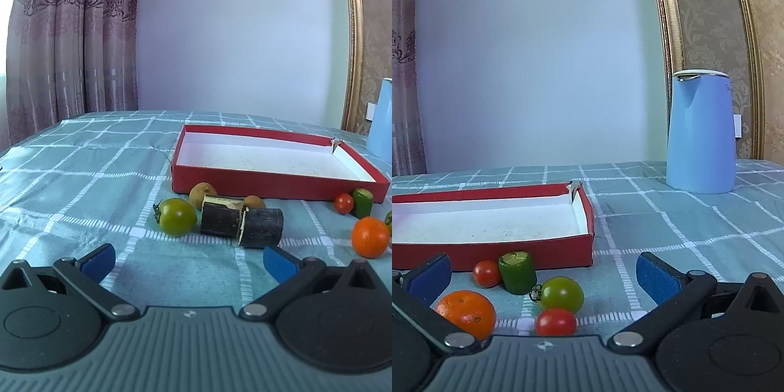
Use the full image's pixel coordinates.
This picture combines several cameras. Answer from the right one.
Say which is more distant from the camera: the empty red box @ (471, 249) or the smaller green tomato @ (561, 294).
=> The empty red box.
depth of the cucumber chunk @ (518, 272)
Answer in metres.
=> 0.235 m.
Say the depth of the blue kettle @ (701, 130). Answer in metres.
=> 0.492 m.
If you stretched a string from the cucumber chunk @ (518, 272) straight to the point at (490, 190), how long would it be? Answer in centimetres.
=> 23.3 cm.
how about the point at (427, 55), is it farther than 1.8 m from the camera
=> Nope.
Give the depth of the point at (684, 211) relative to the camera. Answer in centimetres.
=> 42.8 cm.
